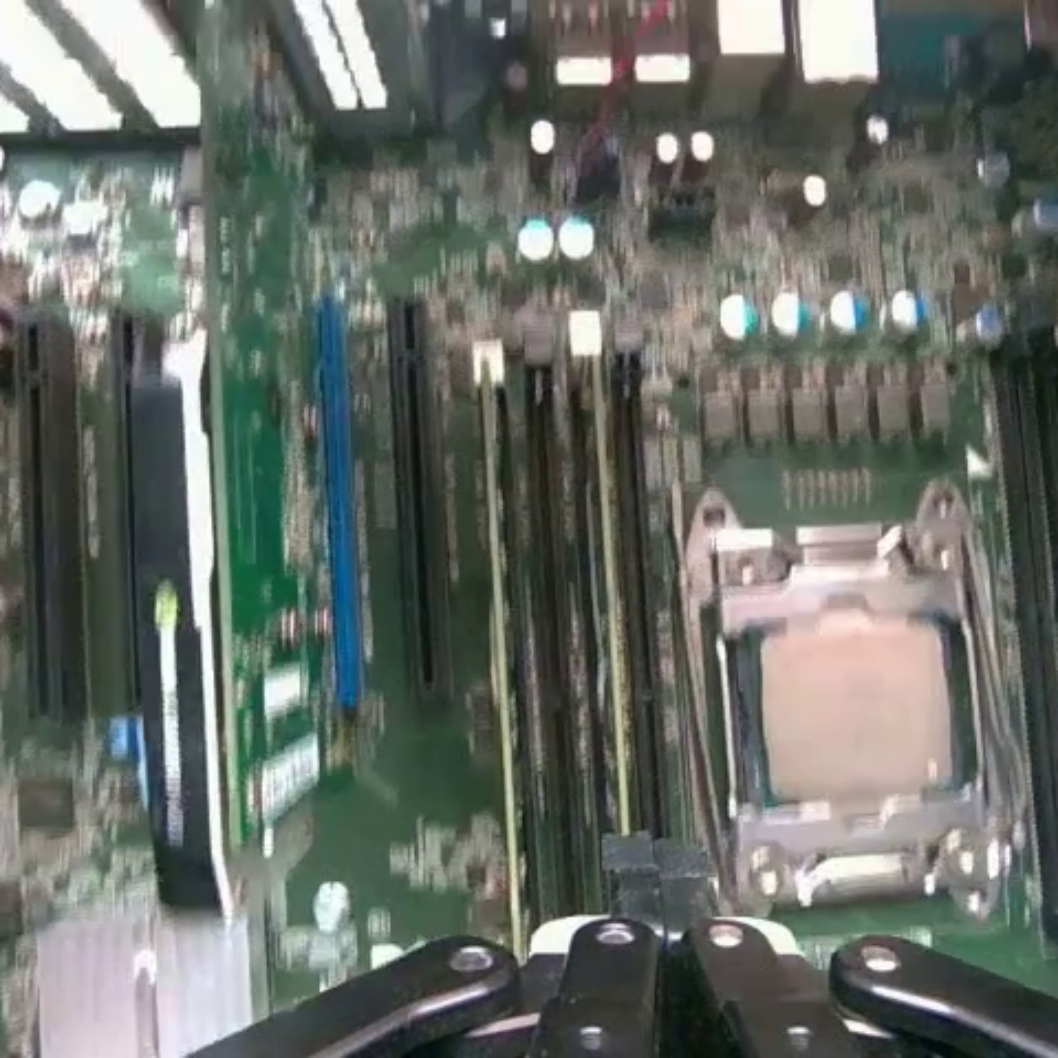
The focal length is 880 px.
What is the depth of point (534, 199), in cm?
20.8
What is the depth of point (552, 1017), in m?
0.09
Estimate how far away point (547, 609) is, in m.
0.20
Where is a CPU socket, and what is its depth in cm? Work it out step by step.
Position in the image: (849, 699)
Opposite edges: (832, 525), (881, 896)
Span in pixels = √((881 − 832)² + (896 − 525)²) = 374 px
Real span ≈ 8.6 cm
Distance from the camera = focal length × real span / span in pixels = 880 × 8.6 / 374 = 20.2 cm
